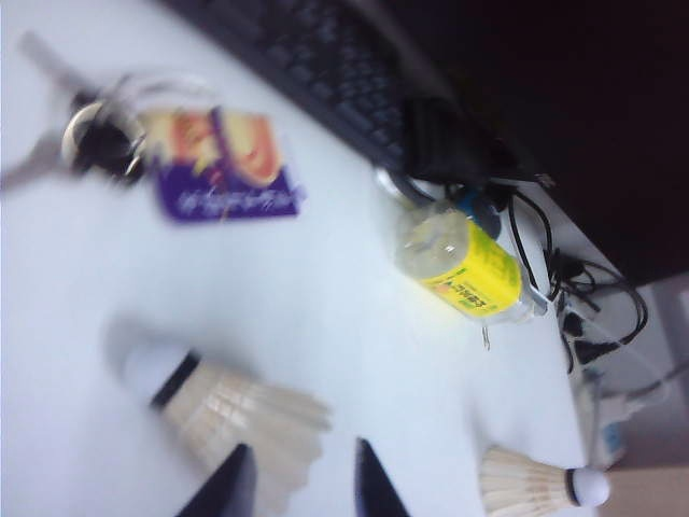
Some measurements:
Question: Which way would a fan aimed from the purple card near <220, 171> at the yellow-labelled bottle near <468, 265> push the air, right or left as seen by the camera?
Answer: right

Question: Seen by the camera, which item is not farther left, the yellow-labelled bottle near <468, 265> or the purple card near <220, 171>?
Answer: the yellow-labelled bottle

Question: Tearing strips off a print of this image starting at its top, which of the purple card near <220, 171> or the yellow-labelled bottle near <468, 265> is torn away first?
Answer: the purple card

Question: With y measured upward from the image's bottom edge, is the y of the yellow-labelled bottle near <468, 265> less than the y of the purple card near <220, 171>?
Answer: yes

